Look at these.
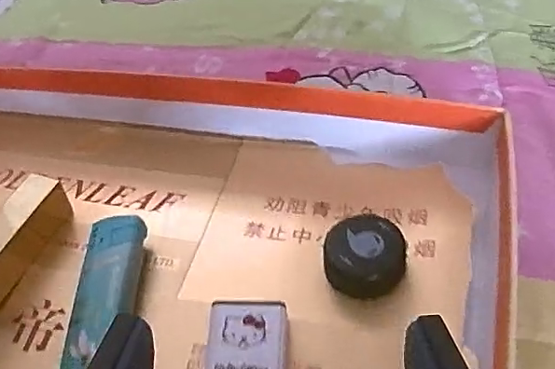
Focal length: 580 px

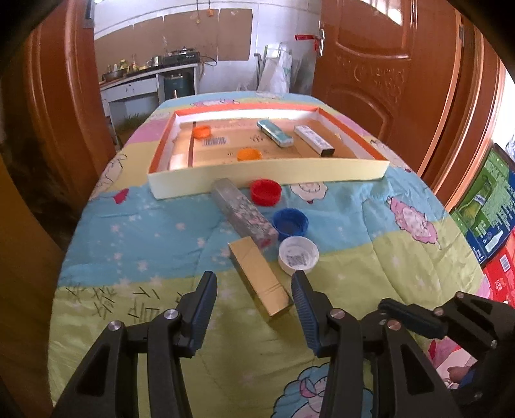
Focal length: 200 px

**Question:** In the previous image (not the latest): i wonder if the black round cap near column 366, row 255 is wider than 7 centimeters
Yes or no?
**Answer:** No.

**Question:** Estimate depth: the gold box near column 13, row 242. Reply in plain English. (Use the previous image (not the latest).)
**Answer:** About 20.8 centimeters.

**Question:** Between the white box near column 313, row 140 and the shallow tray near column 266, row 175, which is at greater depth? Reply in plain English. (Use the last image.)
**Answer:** The more distant is the white box.

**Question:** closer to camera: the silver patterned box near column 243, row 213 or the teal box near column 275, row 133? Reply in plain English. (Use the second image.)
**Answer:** It's the silver patterned box.

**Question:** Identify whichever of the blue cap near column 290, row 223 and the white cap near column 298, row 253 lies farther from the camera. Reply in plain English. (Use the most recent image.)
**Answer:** The blue cap is further away.

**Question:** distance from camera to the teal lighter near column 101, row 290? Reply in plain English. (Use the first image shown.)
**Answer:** 19.3 centimeters.

